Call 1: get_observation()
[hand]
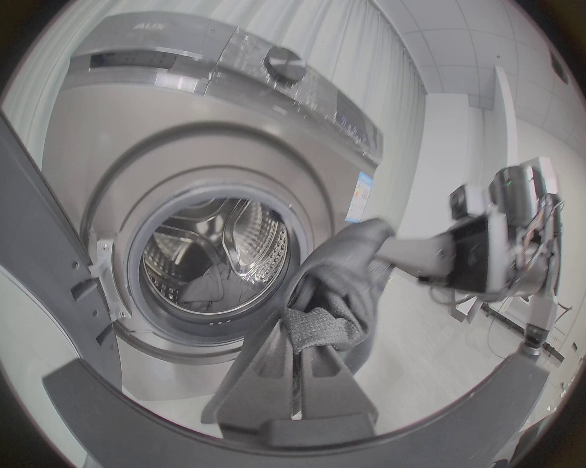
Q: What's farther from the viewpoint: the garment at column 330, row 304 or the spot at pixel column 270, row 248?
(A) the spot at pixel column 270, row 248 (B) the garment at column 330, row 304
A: (A) the spot at pixel column 270, row 248
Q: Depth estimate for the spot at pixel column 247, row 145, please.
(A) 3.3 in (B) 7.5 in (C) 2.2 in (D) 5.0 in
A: (B) 7.5 in
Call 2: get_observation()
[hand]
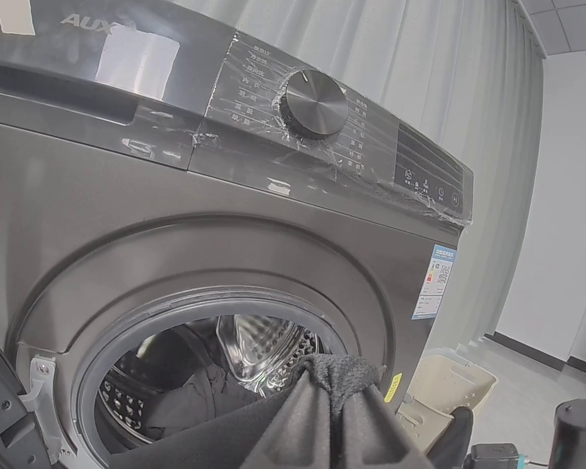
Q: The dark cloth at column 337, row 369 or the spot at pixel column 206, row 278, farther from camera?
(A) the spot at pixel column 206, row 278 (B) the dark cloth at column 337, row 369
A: (A) the spot at pixel column 206, row 278
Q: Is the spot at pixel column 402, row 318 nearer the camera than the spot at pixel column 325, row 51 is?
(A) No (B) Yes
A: (B) Yes
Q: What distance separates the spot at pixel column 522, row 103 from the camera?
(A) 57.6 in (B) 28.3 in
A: (A) 57.6 in
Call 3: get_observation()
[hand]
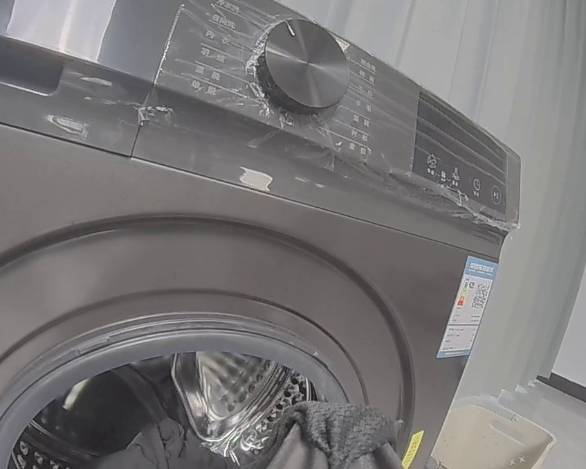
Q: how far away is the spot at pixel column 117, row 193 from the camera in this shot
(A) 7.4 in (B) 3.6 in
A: (A) 7.4 in
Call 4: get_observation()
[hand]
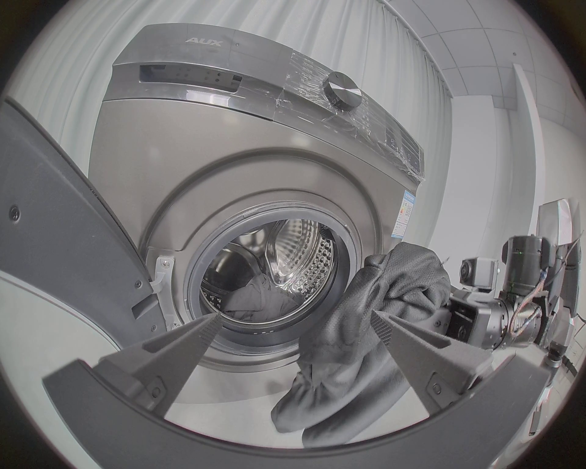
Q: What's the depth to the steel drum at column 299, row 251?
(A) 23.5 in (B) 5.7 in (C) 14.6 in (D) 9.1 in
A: (A) 23.5 in
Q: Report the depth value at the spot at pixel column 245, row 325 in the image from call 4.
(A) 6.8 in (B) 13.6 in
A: (B) 13.6 in
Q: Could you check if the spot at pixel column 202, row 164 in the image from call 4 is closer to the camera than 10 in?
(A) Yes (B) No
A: (A) Yes
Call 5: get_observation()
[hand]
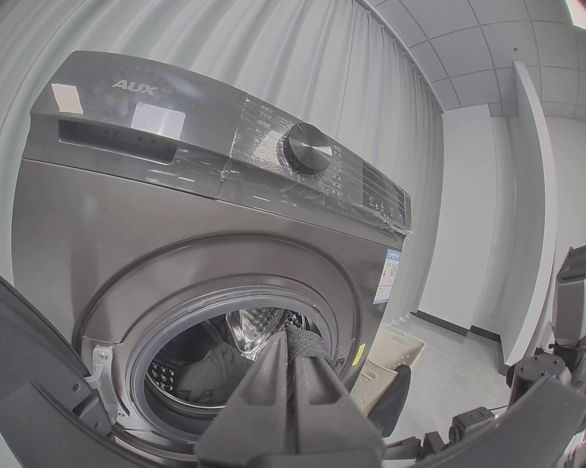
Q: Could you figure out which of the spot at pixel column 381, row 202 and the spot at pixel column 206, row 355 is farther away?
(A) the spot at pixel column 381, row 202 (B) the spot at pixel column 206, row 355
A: (B) the spot at pixel column 206, row 355
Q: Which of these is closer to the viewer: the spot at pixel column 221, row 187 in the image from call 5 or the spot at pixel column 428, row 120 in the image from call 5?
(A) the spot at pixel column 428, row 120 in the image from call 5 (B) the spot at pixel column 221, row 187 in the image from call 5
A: (B) the spot at pixel column 221, row 187 in the image from call 5
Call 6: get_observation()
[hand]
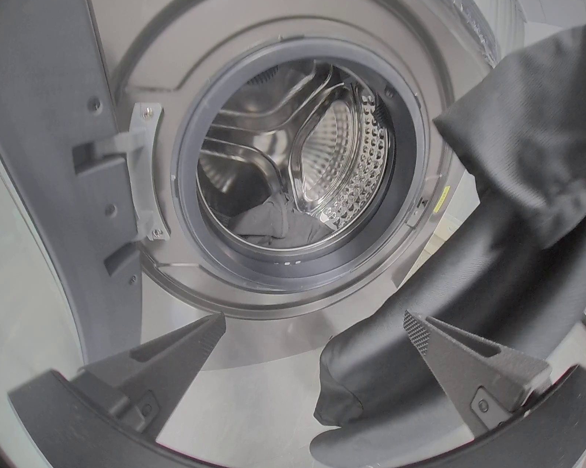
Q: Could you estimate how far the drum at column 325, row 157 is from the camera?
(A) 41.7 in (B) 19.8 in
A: (B) 19.8 in
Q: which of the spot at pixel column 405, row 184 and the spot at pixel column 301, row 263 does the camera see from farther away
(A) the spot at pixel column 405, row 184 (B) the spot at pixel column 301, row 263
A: (B) the spot at pixel column 301, row 263
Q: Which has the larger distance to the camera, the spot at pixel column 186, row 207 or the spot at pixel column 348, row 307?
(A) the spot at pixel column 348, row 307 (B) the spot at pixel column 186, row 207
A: (A) the spot at pixel column 348, row 307
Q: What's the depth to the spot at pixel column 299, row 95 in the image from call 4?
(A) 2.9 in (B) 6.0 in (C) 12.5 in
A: (B) 6.0 in
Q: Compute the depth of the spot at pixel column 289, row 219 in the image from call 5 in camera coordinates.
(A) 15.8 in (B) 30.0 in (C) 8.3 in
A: (C) 8.3 in
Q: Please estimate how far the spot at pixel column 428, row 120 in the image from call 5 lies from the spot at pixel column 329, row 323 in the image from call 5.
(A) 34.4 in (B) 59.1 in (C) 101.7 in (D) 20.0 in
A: (C) 101.7 in
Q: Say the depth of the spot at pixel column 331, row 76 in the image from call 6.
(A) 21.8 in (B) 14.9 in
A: (B) 14.9 in
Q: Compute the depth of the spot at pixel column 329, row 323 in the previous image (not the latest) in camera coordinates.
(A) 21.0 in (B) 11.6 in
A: (B) 11.6 in
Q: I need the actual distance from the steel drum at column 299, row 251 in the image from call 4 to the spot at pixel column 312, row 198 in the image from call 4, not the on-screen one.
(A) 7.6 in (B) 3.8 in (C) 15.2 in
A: (C) 15.2 in
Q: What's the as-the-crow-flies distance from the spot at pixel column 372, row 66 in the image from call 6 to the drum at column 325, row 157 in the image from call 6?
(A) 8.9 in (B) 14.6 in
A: (B) 14.6 in
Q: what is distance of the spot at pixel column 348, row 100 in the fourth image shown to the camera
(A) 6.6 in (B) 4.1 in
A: (A) 6.6 in
